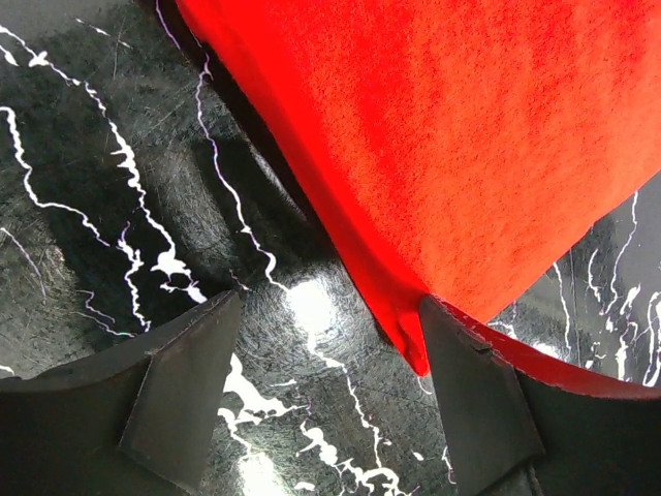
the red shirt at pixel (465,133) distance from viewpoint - 14.5 centimeters
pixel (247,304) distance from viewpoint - 15.6 centimeters
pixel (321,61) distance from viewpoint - 11.7 centimeters
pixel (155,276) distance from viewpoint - 13.8 centimeters
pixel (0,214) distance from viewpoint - 11.5 centimeters
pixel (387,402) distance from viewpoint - 20.4 centimeters
